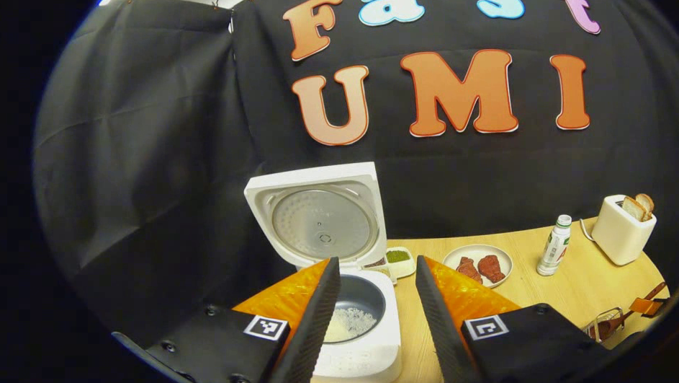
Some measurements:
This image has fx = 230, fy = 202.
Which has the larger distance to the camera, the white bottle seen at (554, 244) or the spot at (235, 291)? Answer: It's the spot at (235, 291).
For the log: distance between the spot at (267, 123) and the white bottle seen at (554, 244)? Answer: Straight line: 119.0cm.
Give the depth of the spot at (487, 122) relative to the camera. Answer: Looks like 58.6cm.
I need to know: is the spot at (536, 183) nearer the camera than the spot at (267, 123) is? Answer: yes
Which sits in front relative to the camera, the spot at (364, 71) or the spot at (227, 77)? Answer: The spot at (364, 71) is closer.
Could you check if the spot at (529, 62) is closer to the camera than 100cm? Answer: yes
